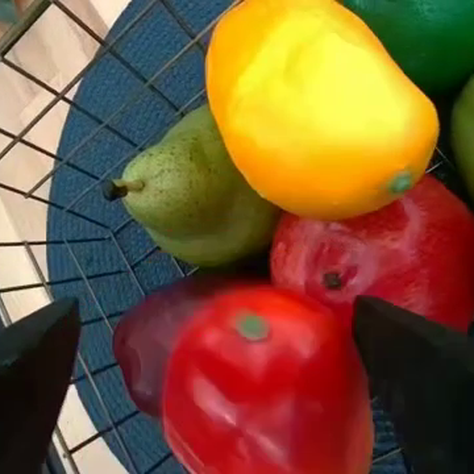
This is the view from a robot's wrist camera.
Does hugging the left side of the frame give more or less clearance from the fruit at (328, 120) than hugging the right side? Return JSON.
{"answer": "more"}
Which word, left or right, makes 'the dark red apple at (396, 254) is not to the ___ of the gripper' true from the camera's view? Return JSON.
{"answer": "left"}
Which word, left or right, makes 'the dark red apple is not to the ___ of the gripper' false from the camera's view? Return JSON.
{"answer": "right"}
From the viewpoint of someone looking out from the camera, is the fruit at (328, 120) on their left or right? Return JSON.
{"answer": "right"}
